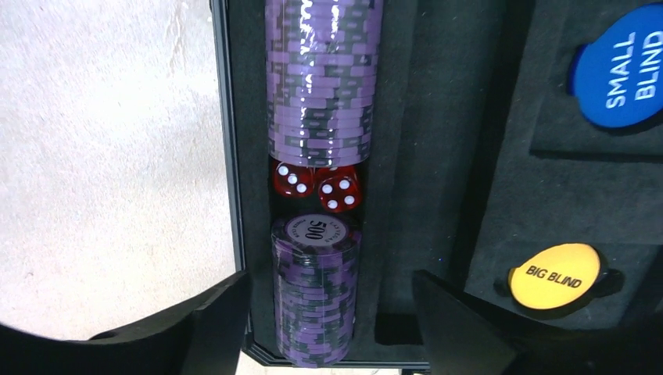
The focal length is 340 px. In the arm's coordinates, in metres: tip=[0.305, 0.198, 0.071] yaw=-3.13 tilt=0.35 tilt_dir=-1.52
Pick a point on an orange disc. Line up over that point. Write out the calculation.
Orange disc: at (557, 273)
Going straight down, the gripper lands at: (332, 275)
Offset right in the image ≈ 0.119 m
Offset up in the image ≈ -0.018 m
Image right, in the arm's axes = (cos(yaw), sin(yaw)) = (cos(-3.13), sin(-3.13)) = (-1.000, -0.012)
Image up, in the arm's axes = (-sin(yaw), cos(yaw)) = (0.012, -1.000)
Move = offset right × image right + offset up × image up = 0.119 × (-1.000, -0.012) + (-0.018) × (0.012, -1.000) = (-0.119, 0.017) m
New position = tip + move = (0.305, 0.198) + (-0.119, 0.017) = (0.186, 0.215) m
Length of the move = √((-0.119)² + 0.017²) = 0.120 m
Lined up before the move (within 0.02 m)? 0.120 ≥ 0.02, so no
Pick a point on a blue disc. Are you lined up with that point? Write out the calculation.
Blue disc: at (625, 70)
Going straight down, the gripper lands at: (332, 275)
Offset right in the image ≈ 0.119 m
Offset up in the image ≈ 0.084 m
Image right, in the arm's axes = (cos(yaw), sin(yaw)) = (cos(-3.13), sin(-3.13)) = (-1.000, -0.012)
Image up, in the arm's axes = (-sin(yaw), cos(yaw)) = (0.012, -1.000)
Move = offset right × image right + offset up × image up = 0.119 × (-1.000, -0.012) + 0.084 × (0.012, -1.000) = (-0.118, -0.085) m
New position = tip + move = (0.305, 0.198) + (-0.118, -0.085) = (0.187, 0.113) m
Length of the move = √((-0.118)² + (-0.085)²) = 0.145 m
Lined up (within 0.02 m)? 0.145 ≥ 0.02, so no
